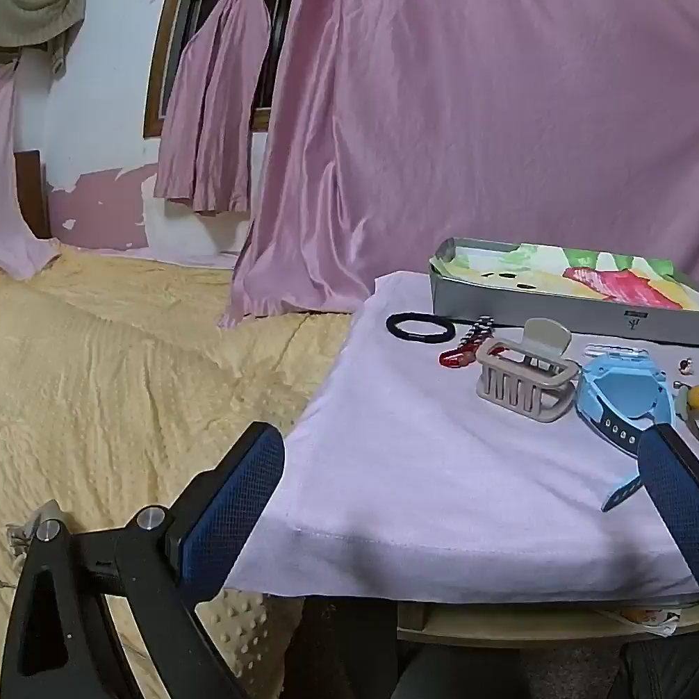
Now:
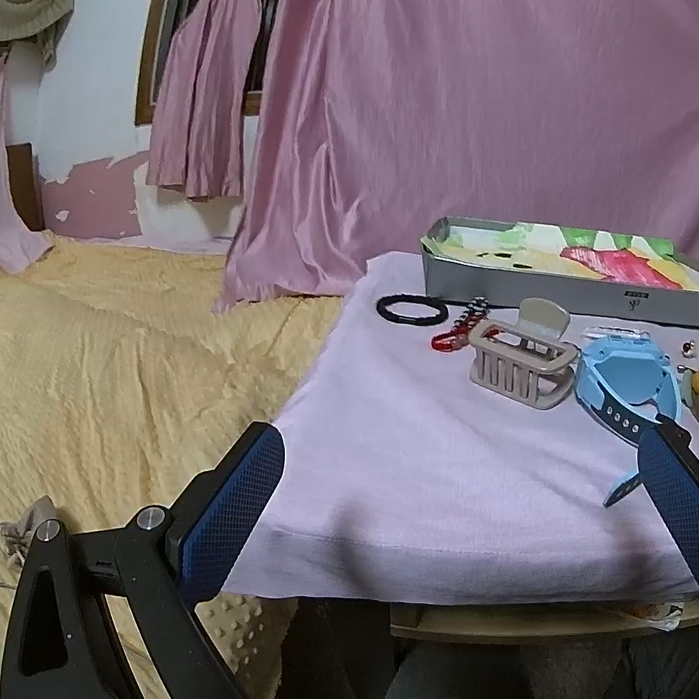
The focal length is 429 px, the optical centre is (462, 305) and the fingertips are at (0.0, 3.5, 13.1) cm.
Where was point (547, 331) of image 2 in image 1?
[550, 348]
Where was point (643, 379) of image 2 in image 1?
[641, 394]
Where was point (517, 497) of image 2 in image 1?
[520, 500]
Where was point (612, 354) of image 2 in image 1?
[611, 371]
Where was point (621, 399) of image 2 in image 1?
[619, 412]
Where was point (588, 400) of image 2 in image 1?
[588, 414]
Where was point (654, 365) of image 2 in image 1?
[651, 381]
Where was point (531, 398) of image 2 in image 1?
[534, 411]
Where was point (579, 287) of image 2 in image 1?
[581, 307]
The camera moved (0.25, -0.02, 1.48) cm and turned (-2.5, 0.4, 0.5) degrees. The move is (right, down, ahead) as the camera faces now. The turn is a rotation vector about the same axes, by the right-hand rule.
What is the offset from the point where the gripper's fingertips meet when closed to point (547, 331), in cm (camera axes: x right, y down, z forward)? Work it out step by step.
Same point in image 1: (550, 348)
Lens distortion: small
Corrected for the turn = (550, 348) rotated by (2.5, -0.4, -0.5) degrees = (547, 328)
Shift in y = 328 - 331 = -3 px, too small to triangulate
Estimated depth ≈ 25.3 cm
Right of the camera = (x - centre x) * depth / focal length = (547 - 462) * 25.3 / 429 = 5.0 cm
Down from the camera = (y - centre y) * depth / focal length = (331 - 305) * 25.3 / 429 = 1.5 cm
From the fingertips = (right, down, depth) - fingertips = (5.0, 1.5, 25.3) - (0.0, 3.5, 13.1) = (5.0, -2.0, 12.2) cm
If I closed now, would that point be between the fingertips? no
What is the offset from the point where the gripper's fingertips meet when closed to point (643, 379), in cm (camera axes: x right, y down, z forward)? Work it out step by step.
Same point in image 1: (641, 394)
Lens distortion: too large to triangulate
Estimated depth ≈ 22.6 cm
Right of the camera ≈ 10.3 cm
Down from the camera ≈ 4.2 cm
From the fingertips = (right, down, depth) - fingertips = (10.3, 4.2, 22.6) - (0.0, 3.5, 13.1) = (10.3, 0.7, 9.5) cm
If I closed now, would that point be between the fingertips? no
